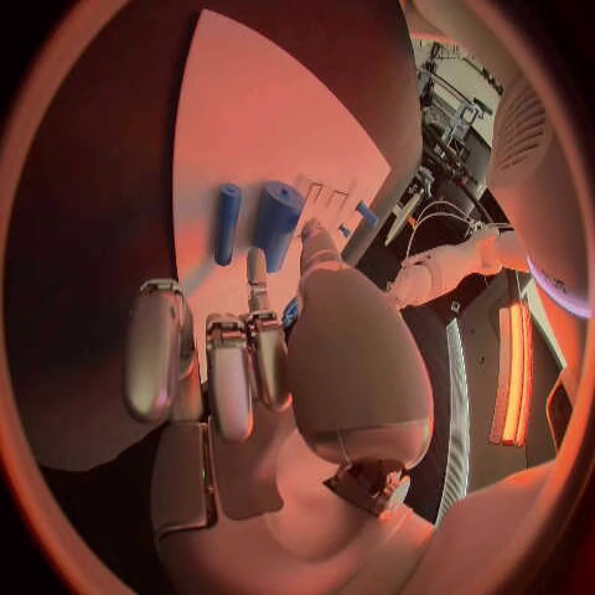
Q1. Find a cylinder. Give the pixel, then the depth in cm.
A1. <275, 220>, 12 centimetres

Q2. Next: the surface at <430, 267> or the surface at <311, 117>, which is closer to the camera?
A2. The surface at <311, 117>.

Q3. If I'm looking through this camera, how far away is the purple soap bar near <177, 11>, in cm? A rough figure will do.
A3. Can't see any purple soap bar.

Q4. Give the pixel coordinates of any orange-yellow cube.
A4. Not visible.

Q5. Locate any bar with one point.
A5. <227, 222>

